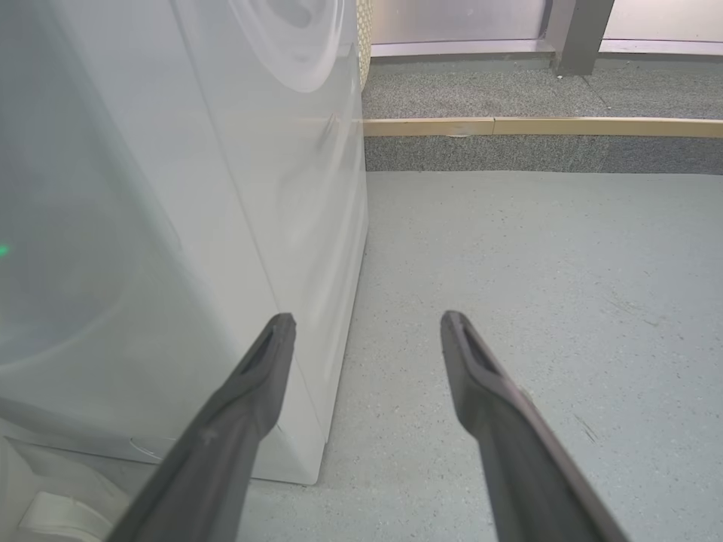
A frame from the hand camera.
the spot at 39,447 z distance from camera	38 cm.
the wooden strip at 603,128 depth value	73 cm.
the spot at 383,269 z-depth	64 cm.
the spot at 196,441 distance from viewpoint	7 cm.
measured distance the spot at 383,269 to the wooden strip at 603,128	54 cm.
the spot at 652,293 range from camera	56 cm.
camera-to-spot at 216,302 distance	17 cm.
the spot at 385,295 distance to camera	60 cm.
